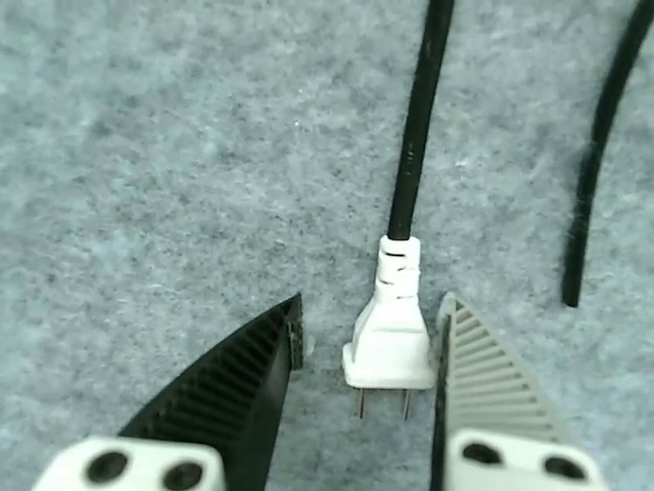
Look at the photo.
Query: Quick one: depth of point <81, 350>?
[1] 6 cm
[2] 18 cm
[3] 9 cm
[4] 13 cm
Result: [4] 13 cm
Query: Is point <581, 102> at a shallower depth than point <77, 394>?
[1] No
[2] Yes
Result: [2] Yes
Query: Figure out the depth difference between point <318, 449> and the closer point <282, 83>
[1] 4 cm
[2] 8 cm
Result: [1] 4 cm
